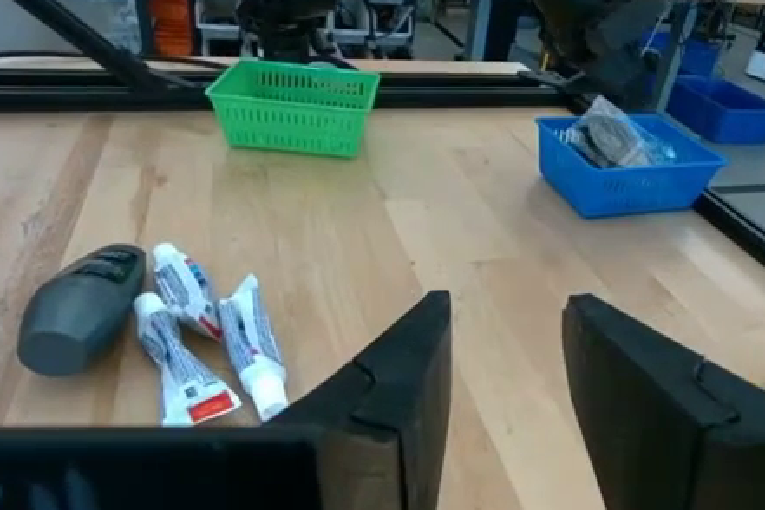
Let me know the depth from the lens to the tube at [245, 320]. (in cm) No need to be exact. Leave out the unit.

32

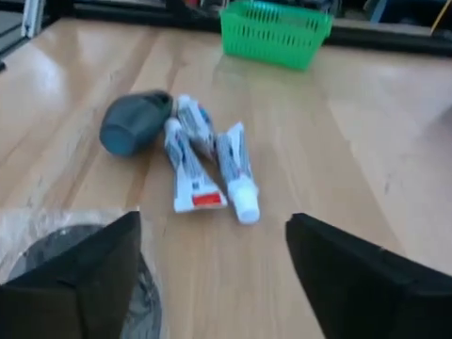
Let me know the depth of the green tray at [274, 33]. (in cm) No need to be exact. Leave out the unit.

41

